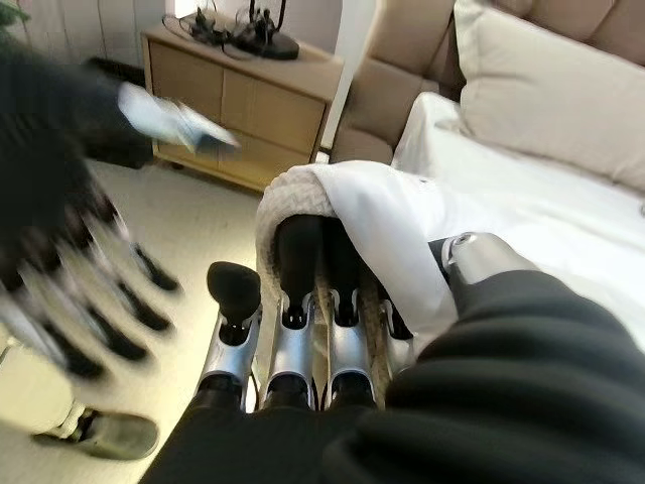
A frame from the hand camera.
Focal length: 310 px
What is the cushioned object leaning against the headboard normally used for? It is a pillow, normally used to support a person's head or back while resting.
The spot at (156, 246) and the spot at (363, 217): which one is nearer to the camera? the spot at (363, 217)
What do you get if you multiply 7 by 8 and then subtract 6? You get 50.
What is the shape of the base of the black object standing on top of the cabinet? The base is round, like a disc.
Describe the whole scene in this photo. A robot hand with black and silver fingers is at a bed, holding bedding that is white and beige. Another robotic hand is blurred at the left, and a wooden cabinet with a black object and cables on top stands beside the bed. The bed has a brown padded headboard and a pale pillow.
